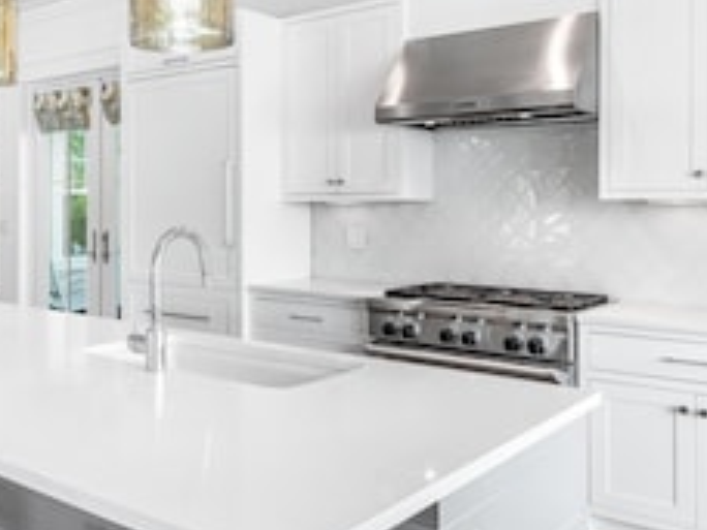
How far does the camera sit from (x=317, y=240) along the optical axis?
191 inches

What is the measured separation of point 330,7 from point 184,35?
289 centimetres

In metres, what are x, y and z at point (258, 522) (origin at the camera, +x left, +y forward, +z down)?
(0.13, 1.17, 0.34)

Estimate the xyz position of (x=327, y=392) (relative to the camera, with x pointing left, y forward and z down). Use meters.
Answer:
(0.07, 1.94, 0.27)

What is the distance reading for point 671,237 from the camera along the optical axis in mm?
3849

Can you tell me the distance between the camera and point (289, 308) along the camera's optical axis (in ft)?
14.0

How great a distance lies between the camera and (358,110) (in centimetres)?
424

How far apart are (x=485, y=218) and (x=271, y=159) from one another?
1096mm

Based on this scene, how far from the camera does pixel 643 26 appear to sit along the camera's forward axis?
11.7ft

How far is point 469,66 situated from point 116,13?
2920 millimetres

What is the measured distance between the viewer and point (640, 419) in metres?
3.44

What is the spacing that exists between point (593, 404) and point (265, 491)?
96 cm

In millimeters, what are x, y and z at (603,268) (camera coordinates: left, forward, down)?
(-996, 3980, -3)

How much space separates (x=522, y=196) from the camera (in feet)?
13.6

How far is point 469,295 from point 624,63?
3.59ft

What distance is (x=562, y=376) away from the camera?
3.49m

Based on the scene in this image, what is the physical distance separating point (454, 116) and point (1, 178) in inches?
158

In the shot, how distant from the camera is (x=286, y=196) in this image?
179 inches
